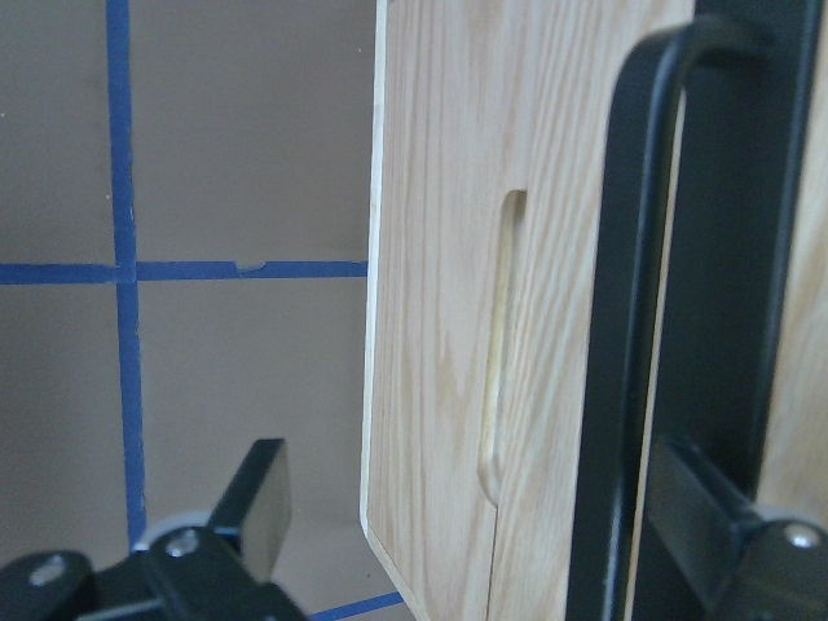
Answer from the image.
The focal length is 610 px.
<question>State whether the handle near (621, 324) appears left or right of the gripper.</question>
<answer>For alignment with the handle near (621, 324), the direction of travel is right.</answer>
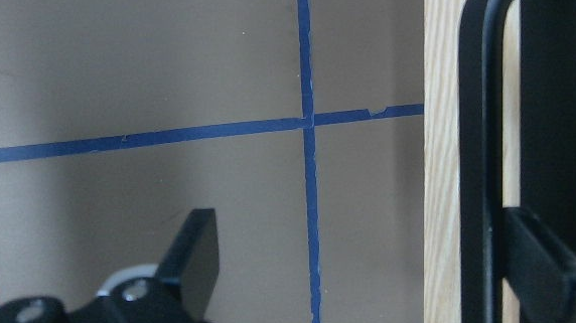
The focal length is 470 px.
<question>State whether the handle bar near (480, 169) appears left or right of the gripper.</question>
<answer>For alignment with the handle bar near (480, 169), the direction of travel is right.</answer>
